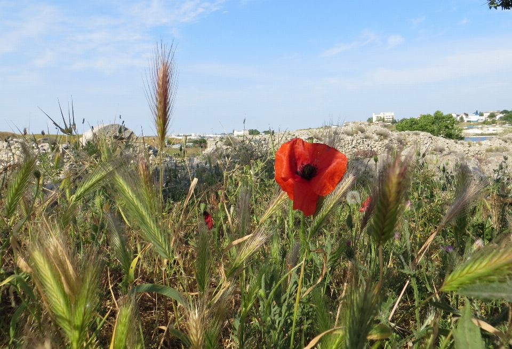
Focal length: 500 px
Which is further off, the grass seed head seen at [389, 199] or the surface at [311, 156]? Tell me briefly.

Farther: the surface at [311, 156]

Which is further off, the surface at [63, 291] or the surface at [141, 191]? Tell me briefly.

Farther: the surface at [141, 191]

How far does the camera sit from the red poppy flower seen at [308, 172]? Answer in a sentence.

I'd say 52.2 centimeters.

distance from camera to the poppy petal seen at [286, 167]? Tell me briefly.

51.3 centimeters or so.

Report the depth value at the surface at [150, 208]. Tell me briefly.

47.8 centimeters.

What is the direct line distance between the surface at [311, 156] and the red poppy flower seen at [308, 172]? Tell me briefly.

Approximately 2.0 centimeters.

